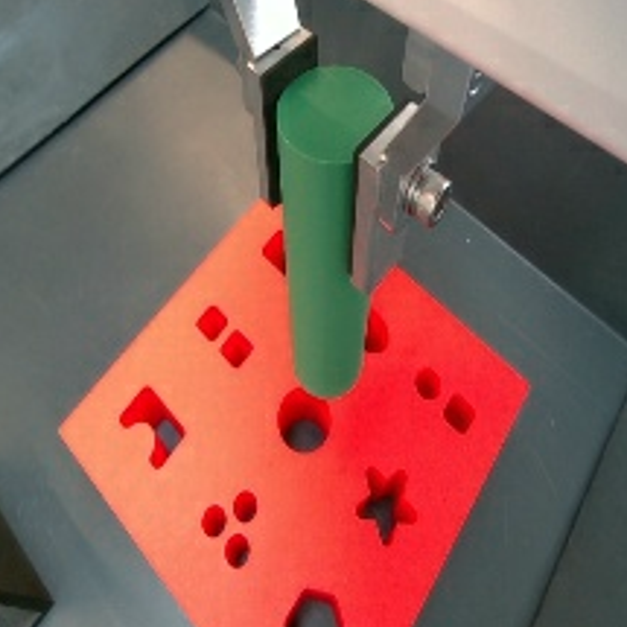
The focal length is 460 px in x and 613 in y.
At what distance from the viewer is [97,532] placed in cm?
32.1

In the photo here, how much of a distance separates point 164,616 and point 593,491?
0.309 metres

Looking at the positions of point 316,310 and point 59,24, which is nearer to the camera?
point 316,310

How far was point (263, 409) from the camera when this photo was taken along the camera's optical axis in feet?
1.004

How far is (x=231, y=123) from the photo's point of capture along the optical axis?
18.86 inches

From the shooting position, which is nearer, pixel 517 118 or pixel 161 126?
pixel 517 118

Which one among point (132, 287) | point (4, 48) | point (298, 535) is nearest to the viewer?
point (298, 535)

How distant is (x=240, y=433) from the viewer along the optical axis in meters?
0.299

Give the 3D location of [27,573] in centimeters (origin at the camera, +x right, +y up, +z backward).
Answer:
(-19.1, -13.0, -29.7)

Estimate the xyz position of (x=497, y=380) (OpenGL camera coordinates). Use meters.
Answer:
(0.128, -0.035, -0.318)

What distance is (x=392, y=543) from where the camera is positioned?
0.278 metres

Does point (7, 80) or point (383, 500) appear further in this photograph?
point (7, 80)

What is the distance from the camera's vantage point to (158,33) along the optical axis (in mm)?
519

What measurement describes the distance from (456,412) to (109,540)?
0.256 m

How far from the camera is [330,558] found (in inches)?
10.70

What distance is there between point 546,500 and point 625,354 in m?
0.128

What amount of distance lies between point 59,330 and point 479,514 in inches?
14.02

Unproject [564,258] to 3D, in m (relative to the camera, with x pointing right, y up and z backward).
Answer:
(0.215, 0.036, -0.392)

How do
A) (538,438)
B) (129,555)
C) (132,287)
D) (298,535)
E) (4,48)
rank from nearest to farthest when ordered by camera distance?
(298,535) → (129,555) → (538,438) → (132,287) → (4,48)

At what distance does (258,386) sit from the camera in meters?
0.312

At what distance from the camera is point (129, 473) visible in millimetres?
287

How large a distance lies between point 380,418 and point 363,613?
0.091 metres

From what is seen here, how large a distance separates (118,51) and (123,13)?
0.107 feet
